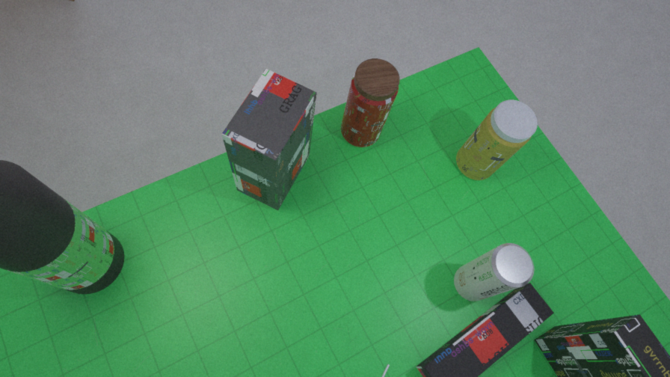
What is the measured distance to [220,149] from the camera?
1439 mm

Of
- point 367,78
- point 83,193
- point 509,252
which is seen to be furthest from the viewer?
point 83,193

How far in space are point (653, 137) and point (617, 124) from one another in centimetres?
14.1

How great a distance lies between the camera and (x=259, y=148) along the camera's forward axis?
0.498 m

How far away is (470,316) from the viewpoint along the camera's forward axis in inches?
24.87

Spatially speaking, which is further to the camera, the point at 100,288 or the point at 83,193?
the point at 83,193

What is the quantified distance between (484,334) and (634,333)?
16.9 cm

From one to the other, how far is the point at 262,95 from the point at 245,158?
7.7cm

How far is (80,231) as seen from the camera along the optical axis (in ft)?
1.572

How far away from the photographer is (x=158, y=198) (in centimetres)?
64.7

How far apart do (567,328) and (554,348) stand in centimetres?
3.1

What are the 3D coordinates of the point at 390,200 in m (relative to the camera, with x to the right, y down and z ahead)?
(0.086, 0.018, 0.684)

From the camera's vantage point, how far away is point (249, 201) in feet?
2.163

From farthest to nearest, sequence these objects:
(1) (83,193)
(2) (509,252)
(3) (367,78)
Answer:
(1) (83,193), (3) (367,78), (2) (509,252)

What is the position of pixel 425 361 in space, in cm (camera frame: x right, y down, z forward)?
(12.0, 22.8, 58.5)

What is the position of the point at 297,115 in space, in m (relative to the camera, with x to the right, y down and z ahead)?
(-0.044, -0.085, 0.518)

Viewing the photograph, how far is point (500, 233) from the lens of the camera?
682 mm

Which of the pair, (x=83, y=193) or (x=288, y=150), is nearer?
(x=288, y=150)

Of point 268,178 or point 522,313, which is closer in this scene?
point 268,178

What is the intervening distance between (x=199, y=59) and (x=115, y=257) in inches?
44.53

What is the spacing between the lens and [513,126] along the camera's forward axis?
0.585 meters

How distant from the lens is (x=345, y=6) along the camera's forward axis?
1.710 meters

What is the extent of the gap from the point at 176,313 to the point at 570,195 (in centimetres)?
62.5
